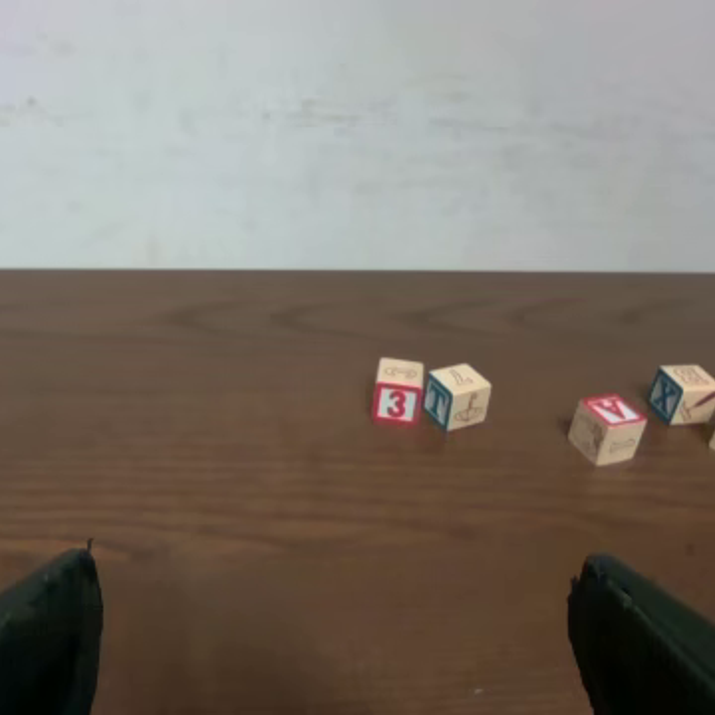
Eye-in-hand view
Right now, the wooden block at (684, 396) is 39.5 cm from the gripper tips.
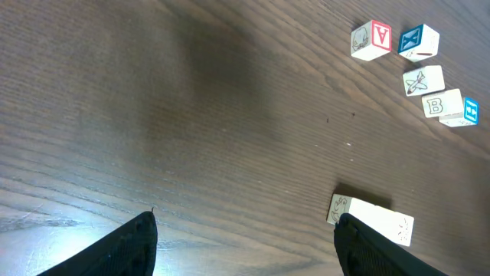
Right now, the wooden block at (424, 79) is 31.4 cm from the gripper tips.
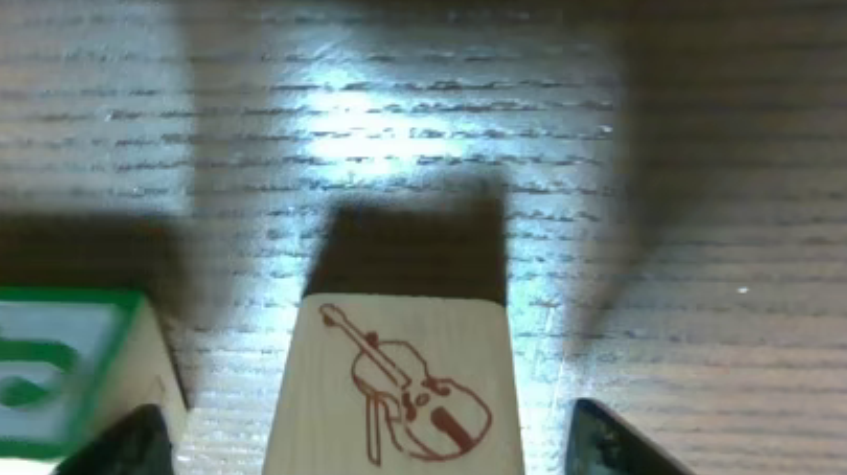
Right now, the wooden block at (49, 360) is 4.4 cm from the gripper tips.
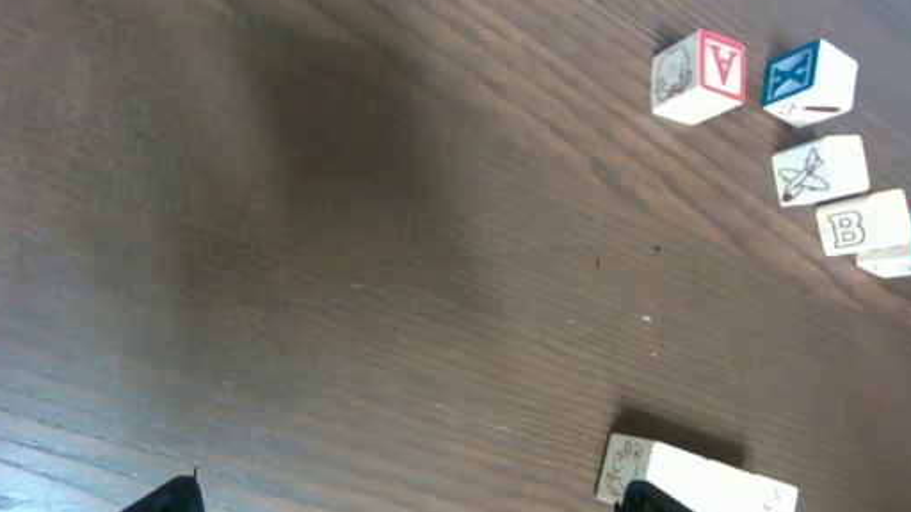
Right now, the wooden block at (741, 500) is 21.9 cm from the gripper tips.
